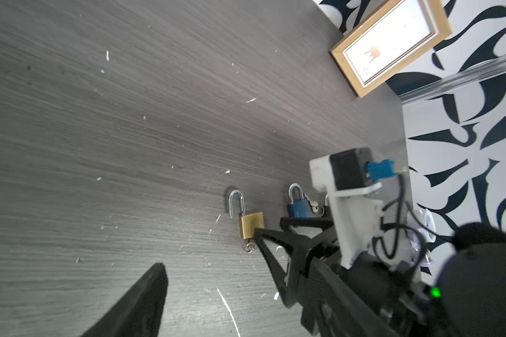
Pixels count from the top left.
Q: Out of reach or not: with a 2.8 inches straight-line reach from the fingertips, is the brass padlock at (251, 221) out of reach?
A: yes
Q: Quick question: if the gripper goes left, does it move away from the blue padlock at (299, 206)?
A: yes
Q: Would a 10 inches advance of the gripper push its fingertips past the spot where they're even with the blue padlock at (299, 206)?
A: yes
